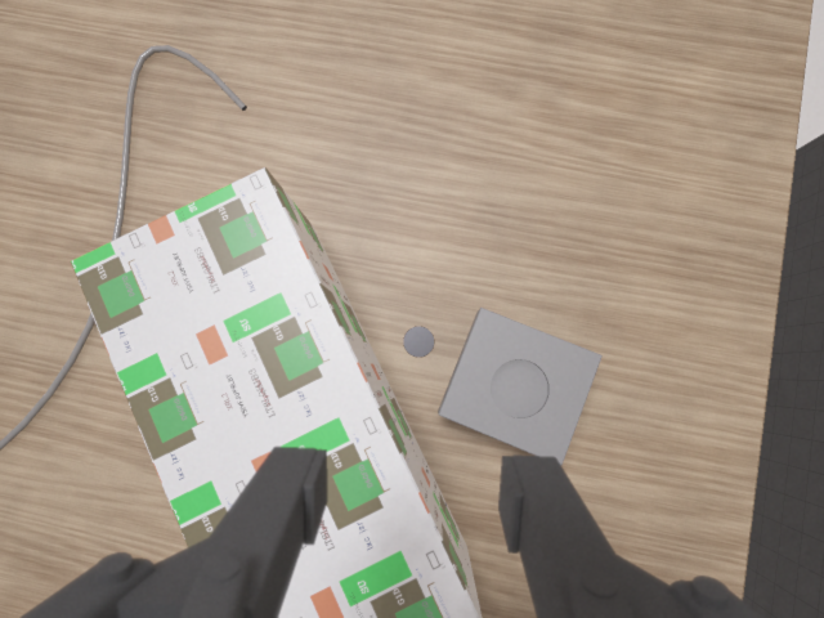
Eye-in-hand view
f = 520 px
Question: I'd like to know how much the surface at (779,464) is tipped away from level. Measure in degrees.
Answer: 90°

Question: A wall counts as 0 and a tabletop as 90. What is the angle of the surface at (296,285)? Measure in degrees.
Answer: 90°

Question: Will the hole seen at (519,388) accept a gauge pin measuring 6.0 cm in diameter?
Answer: nope

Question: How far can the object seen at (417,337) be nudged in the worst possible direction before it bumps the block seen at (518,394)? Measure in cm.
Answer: 1.7 cm

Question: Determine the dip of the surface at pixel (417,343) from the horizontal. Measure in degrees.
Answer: 0°

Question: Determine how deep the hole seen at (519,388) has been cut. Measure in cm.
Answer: 0.3 cm

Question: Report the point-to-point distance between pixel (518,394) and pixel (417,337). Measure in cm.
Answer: 6.9 cm

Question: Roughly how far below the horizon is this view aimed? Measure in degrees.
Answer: 83°

